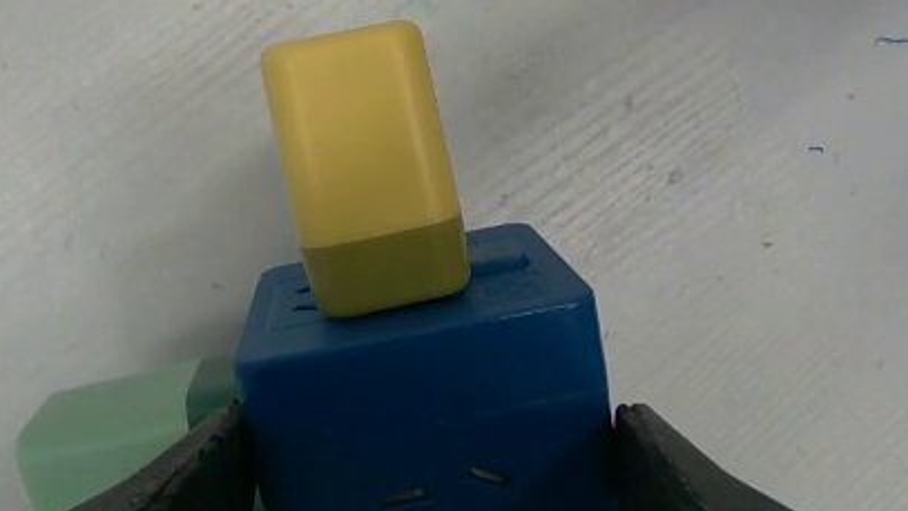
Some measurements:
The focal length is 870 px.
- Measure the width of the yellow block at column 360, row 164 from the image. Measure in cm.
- around 2.5 cm
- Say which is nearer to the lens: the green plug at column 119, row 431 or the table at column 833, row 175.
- the green plug
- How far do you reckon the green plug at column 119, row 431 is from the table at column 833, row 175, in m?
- around 0.208 m
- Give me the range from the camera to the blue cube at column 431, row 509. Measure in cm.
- around 13.7 cm
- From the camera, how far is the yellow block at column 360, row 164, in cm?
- around 13.3 cm
